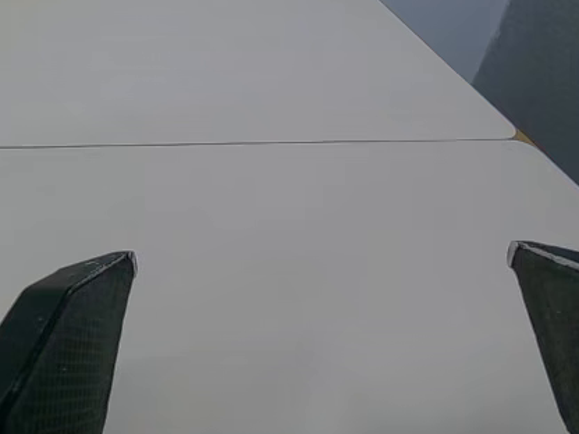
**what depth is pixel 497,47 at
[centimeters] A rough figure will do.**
78 centimeters

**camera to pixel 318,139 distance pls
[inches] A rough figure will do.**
10 inches

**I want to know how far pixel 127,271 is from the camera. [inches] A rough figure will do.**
4 inches

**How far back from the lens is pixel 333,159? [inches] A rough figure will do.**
10 inches

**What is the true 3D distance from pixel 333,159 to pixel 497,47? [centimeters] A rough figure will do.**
63 centimeters

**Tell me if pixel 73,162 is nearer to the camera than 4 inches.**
no

